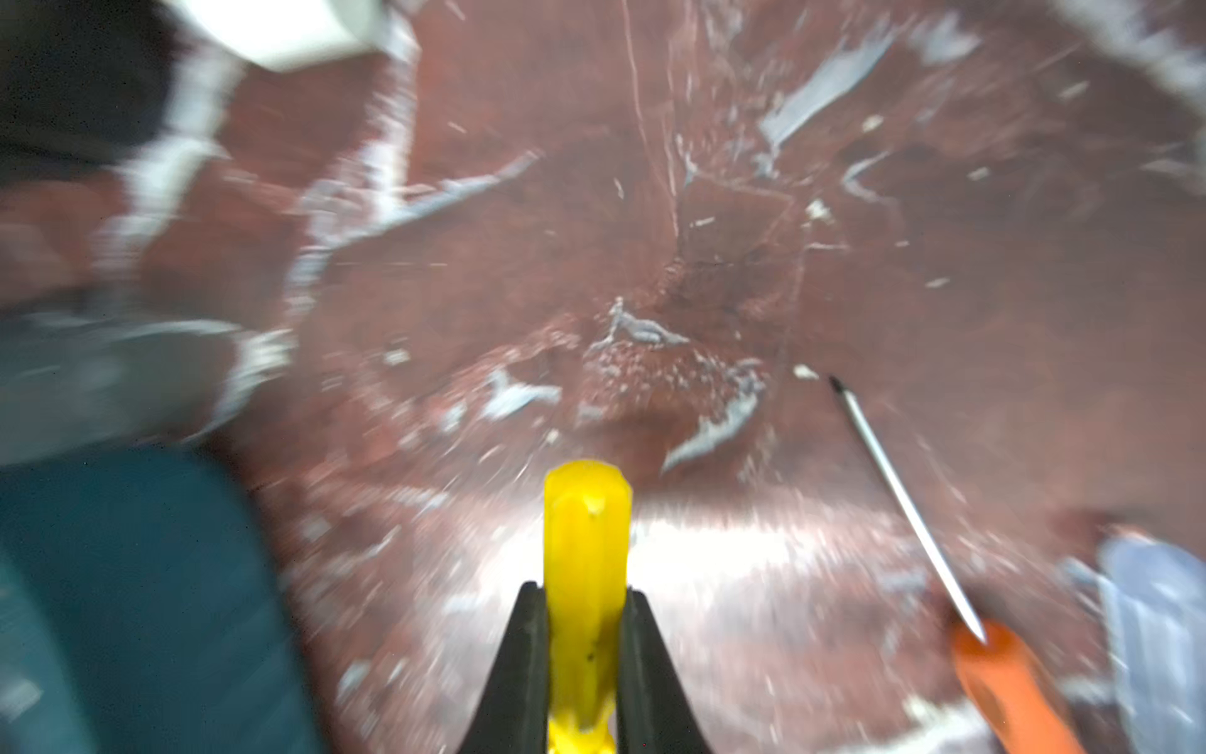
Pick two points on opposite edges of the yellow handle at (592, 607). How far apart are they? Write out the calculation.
Real span ≈ 1.5 cm
Edges: (547, 607), (622, 607)
Span in the image = 622 − 547 = 75 px
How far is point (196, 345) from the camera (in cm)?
15.1
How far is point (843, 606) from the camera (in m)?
0.125
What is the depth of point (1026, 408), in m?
0.109
